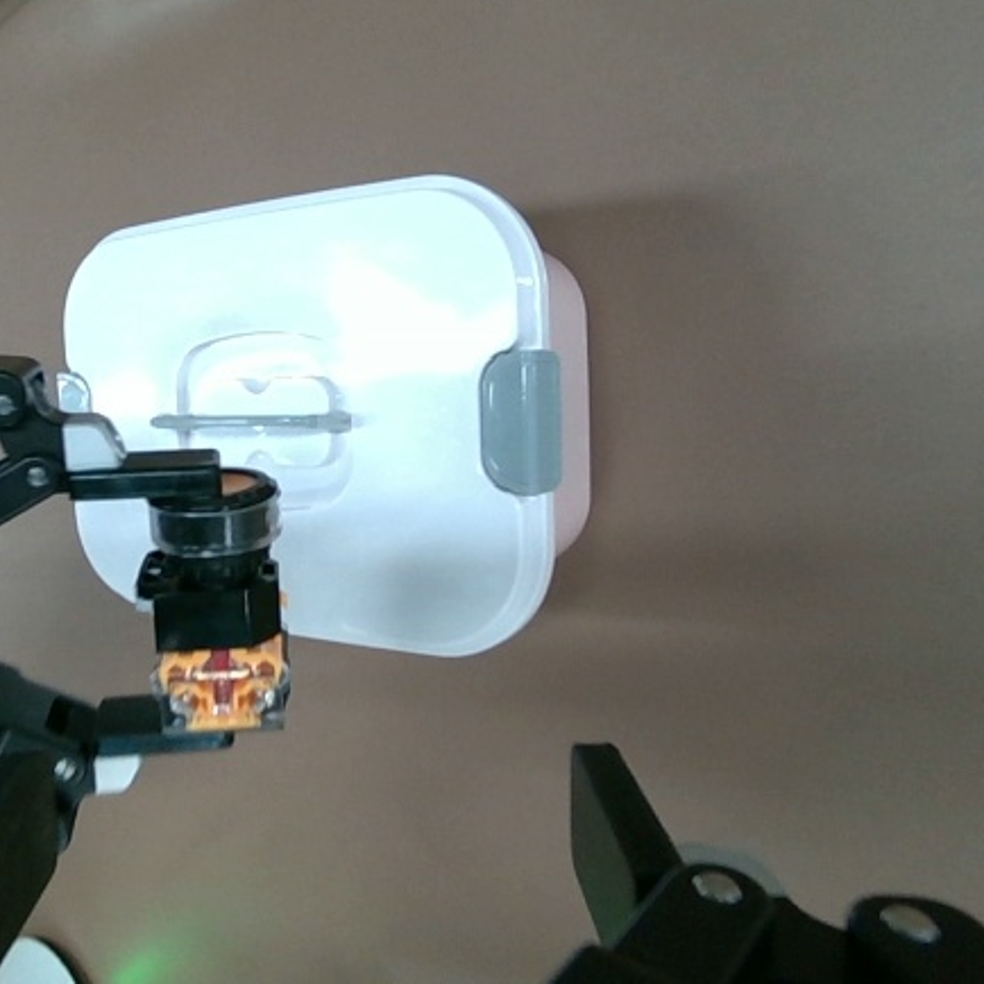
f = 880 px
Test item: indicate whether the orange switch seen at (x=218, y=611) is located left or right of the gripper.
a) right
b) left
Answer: b)
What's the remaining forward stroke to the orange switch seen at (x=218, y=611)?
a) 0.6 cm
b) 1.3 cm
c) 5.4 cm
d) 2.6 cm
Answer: c)
